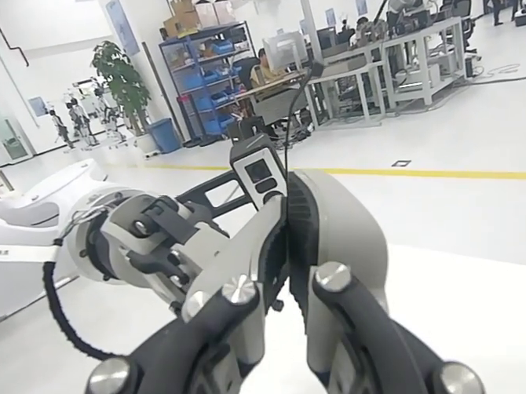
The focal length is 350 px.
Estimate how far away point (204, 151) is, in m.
4.810
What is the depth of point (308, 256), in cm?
10.0
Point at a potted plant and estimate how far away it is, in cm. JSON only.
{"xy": [114, 65], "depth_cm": 494.1}
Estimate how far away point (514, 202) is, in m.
1.844
